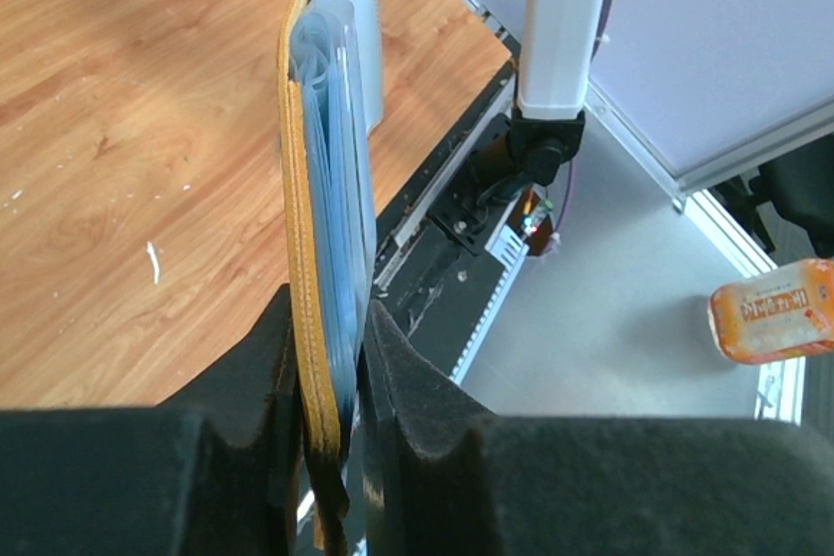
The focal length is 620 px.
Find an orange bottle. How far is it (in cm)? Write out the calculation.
Location: (798, 312)
Opposite edges: (806, 258), (823, 352)
Apparent size = √((823 − 806)² + (352 − 258)²) = 96 px
Real size ≈ 10.7 cm
Depth = focal length × real size / apparent size = 620 × 10.7 / 96 = 69.1 cm
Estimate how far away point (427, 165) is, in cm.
65.7
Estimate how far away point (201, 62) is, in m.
0.56
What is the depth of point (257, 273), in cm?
51.1
